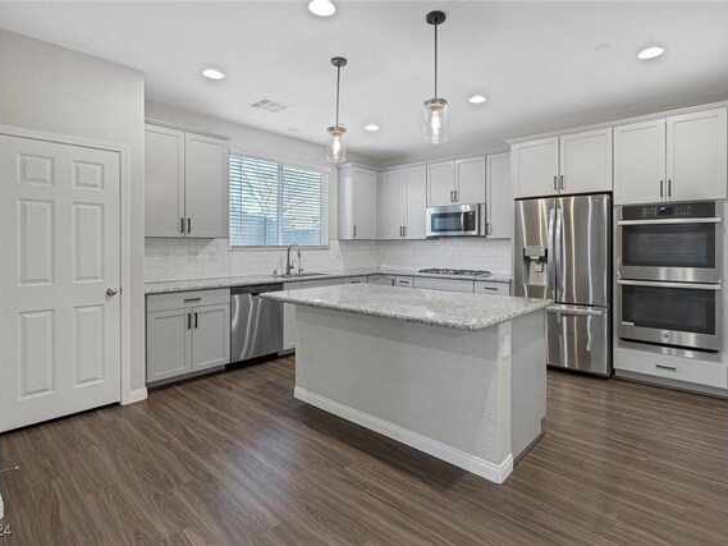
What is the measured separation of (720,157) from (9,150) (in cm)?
541

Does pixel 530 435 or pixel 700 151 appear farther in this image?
pixel 700 151

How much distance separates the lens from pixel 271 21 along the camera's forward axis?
8.81 feet

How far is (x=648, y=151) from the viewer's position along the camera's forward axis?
3.96 m

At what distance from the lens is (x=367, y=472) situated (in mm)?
2432

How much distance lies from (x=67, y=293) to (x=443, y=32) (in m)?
3.25

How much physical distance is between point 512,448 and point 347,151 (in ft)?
15.5

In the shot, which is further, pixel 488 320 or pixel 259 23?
pixel 259 23

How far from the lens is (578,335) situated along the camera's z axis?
4.26 metres

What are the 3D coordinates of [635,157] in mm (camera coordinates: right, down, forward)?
(2512, -1068, 4018)

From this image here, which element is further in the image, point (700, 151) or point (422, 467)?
point (700, 151)

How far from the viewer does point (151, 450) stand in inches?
104

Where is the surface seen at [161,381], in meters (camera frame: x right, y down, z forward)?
(-1.85, 0.99, 3.80)

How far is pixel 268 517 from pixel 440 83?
11.5 feet

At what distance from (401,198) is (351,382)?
3.74 meters

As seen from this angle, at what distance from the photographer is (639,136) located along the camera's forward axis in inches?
157

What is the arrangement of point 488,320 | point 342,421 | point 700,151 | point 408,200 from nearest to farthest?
point 488,320
point 342,421
point 700,151
point 408,200

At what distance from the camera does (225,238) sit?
461 centimetres

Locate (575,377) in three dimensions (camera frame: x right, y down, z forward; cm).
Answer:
(208, 104, 426)

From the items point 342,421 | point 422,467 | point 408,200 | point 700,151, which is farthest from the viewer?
point 408,200

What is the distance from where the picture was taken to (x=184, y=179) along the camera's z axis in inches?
159

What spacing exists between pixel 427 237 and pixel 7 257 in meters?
4.56

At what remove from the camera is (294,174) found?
18.5 ft
